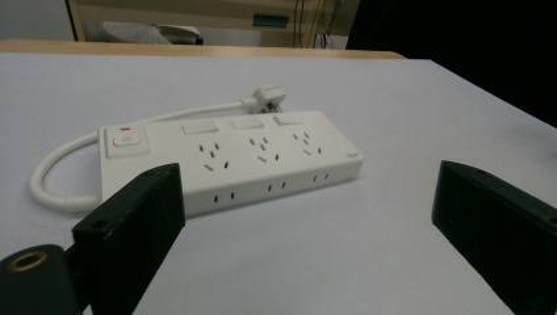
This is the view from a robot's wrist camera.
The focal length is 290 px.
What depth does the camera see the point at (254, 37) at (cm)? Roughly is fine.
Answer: ~235 centimetres
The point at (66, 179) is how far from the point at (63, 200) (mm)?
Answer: ~29 millimetres
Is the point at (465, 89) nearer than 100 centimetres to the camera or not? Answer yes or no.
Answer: yes
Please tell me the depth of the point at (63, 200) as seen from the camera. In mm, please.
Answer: ~188 millimetres
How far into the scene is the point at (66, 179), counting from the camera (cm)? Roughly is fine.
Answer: ~21 centimetres
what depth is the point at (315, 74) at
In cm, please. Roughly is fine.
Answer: ~46 centimetres
